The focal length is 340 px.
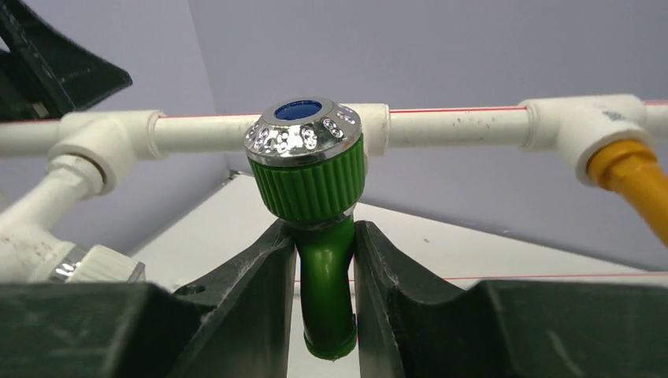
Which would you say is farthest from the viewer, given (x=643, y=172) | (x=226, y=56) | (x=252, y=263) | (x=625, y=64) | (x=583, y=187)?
(x=226, y=56)

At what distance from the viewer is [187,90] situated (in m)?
0.791

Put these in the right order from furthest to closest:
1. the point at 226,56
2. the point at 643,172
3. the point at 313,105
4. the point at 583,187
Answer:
the point at 226,56 > the point at 583,187 > the point at 643,172 > the point at 313,105

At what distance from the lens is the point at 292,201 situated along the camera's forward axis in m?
0.110

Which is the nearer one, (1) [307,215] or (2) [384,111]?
(1) [307,215]

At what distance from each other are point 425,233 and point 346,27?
0.430m

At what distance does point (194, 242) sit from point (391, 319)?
718 millimetres

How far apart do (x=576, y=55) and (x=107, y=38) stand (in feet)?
2.562

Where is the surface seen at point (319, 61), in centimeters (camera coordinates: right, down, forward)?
(-2.4, -25.4, 68.2)

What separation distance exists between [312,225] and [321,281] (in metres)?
0.021

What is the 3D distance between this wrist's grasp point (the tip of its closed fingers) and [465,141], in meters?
0.112

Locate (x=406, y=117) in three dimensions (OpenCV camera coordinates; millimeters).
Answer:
(45, -42, 206)

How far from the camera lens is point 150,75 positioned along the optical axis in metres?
0.699

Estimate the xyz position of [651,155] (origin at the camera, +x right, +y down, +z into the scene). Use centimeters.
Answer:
(15.6, -1.6, 16.4)

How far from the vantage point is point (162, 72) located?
72.3 centimetres

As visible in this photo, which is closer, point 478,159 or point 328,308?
point 328,308

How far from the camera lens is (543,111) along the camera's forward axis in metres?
0.197

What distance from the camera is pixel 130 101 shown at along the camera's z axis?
26.44 inches

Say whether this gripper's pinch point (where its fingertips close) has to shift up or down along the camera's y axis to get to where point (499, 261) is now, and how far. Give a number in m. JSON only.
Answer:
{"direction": "down", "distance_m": 0.118}

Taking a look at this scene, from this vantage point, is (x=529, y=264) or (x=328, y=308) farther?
(x=529, y=264)

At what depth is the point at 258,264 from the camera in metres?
0.090

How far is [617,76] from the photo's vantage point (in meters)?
0.483

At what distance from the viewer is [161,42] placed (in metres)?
0.707

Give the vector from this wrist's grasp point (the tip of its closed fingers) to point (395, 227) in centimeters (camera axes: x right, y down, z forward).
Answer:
(13.7, 6.7, 56.8)

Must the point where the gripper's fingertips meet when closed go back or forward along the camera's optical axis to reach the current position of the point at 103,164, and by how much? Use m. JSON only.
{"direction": "forward", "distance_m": 0.049}

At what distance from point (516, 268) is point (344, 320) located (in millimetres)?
588

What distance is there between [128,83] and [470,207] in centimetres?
62.4
